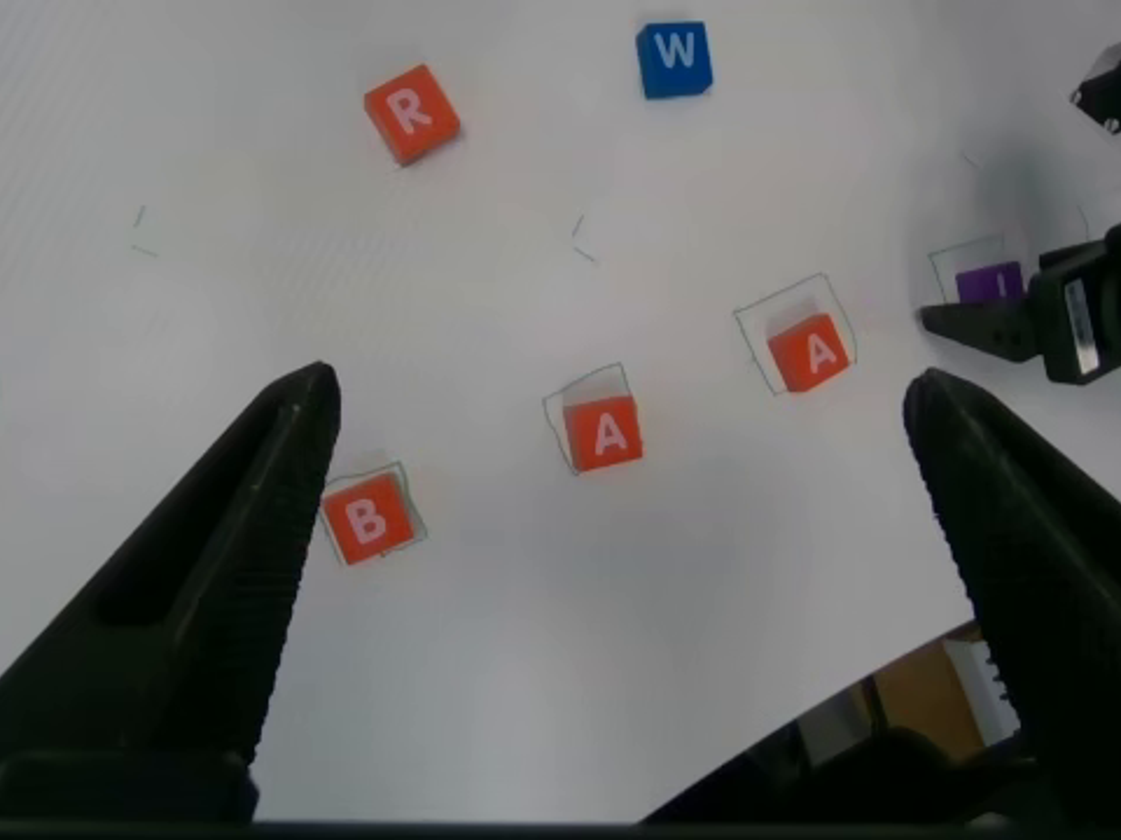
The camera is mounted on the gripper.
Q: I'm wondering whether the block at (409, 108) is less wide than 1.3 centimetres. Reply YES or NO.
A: NO.
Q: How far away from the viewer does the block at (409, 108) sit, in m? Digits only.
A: 0.31
